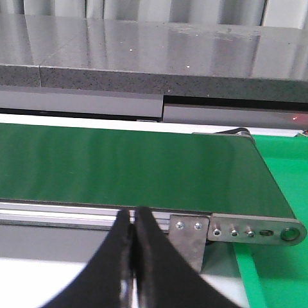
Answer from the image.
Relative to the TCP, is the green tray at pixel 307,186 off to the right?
yes
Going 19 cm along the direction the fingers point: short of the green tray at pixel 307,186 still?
yes
